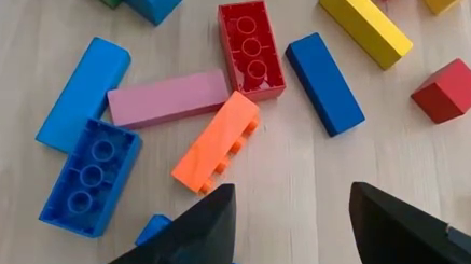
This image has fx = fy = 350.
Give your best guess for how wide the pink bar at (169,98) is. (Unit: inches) approximately 1 in
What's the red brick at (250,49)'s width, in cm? approximately 3 cm
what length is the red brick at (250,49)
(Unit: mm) approximately 68 mm
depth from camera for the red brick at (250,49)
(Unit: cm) approximately 24 cm
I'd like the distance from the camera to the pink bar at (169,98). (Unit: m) approximately 0.22 m
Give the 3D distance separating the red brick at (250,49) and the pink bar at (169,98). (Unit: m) approximately 0.06 m
